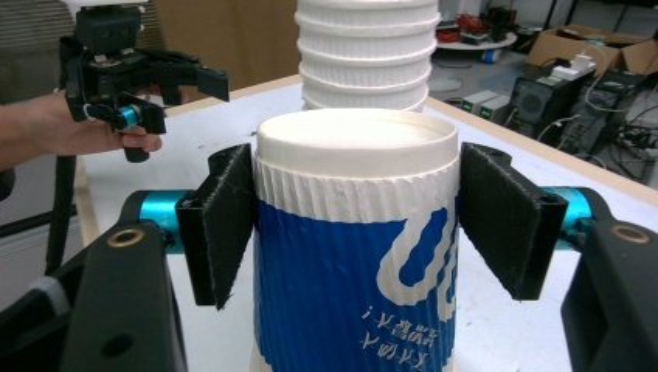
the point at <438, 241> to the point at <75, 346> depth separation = 4.1 centimeters
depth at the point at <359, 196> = 7.5 centimeters
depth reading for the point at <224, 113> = 57.0 centimeters
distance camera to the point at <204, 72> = 31.3 centimeters
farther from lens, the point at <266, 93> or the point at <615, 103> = the point at <615, 103>
